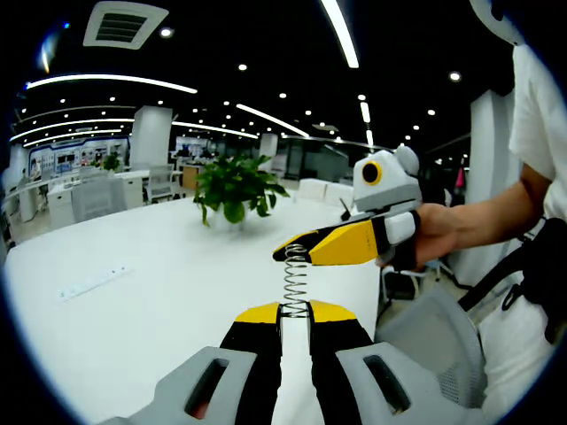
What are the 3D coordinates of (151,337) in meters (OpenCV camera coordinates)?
(-0.246, 0.215, 0.209)

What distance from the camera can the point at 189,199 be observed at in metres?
1.102

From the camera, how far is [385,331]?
0.286 meters

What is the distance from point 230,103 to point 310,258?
558.1 cm

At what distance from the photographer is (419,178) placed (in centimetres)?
19.1

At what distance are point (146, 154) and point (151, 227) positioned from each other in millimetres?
4988

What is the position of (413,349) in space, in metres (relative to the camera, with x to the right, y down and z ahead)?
(0.194, 0.211, 0.192)

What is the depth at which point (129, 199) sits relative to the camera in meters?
1.855

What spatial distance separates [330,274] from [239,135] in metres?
6.072

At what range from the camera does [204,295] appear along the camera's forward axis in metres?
0.360

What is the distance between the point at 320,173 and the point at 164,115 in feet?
16.620

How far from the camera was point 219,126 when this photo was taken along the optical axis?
5412mm

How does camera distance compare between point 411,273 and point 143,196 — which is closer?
point 411,273

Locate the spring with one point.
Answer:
(294, 279)

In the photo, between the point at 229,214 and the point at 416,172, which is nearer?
the point at 416,172

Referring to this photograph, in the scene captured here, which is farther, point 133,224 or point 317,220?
point 317,220

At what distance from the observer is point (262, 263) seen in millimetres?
532

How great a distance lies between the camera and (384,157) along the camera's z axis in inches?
7.44
